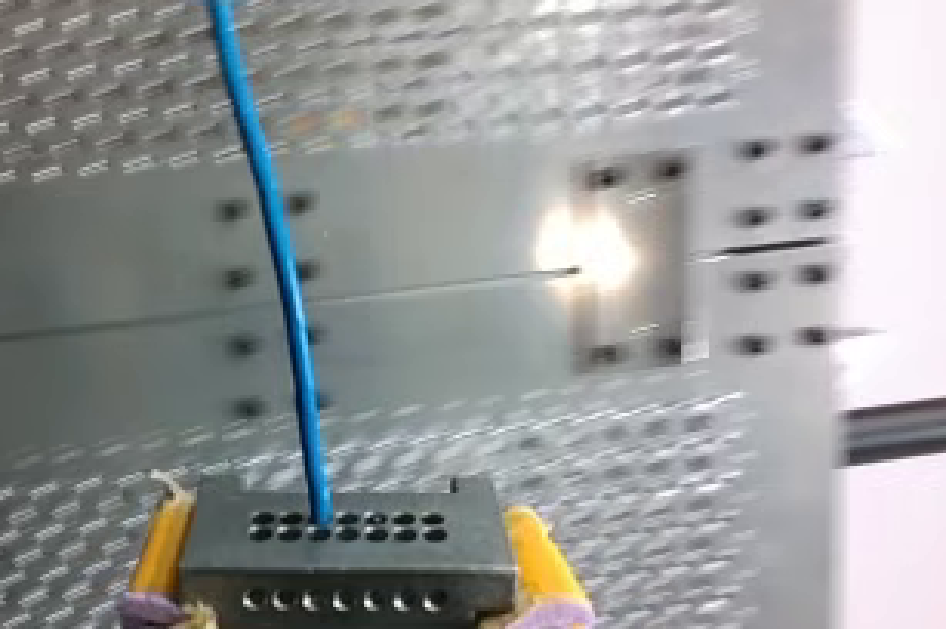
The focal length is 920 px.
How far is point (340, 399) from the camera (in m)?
0.435
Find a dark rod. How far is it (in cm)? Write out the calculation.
Position in the image: (919, 427)
Opposite edges: (913, 401), (920, 453)
Apparent size = √((920 − 913)² + (453 − 401)²) = 52 px
Physical size ≈ 2.8 cm
Depth = focal length × physical size / apparent size = 920 × 2.8 / 52 = 49.5 cm
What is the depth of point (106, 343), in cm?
42.3
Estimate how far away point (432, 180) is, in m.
0.422
